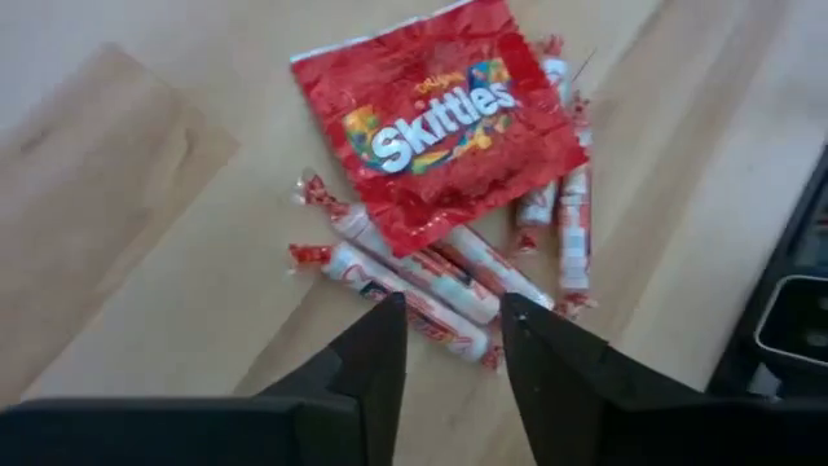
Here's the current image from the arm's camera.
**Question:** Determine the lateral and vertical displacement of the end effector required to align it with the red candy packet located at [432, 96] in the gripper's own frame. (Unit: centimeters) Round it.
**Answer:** 1 to the left and 5 up

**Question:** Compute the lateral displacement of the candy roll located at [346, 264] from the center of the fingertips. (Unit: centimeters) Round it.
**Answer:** 3 to the left

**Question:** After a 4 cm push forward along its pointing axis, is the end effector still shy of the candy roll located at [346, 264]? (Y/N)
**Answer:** N

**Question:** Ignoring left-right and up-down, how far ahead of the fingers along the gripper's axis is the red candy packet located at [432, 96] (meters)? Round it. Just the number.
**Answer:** 0.05

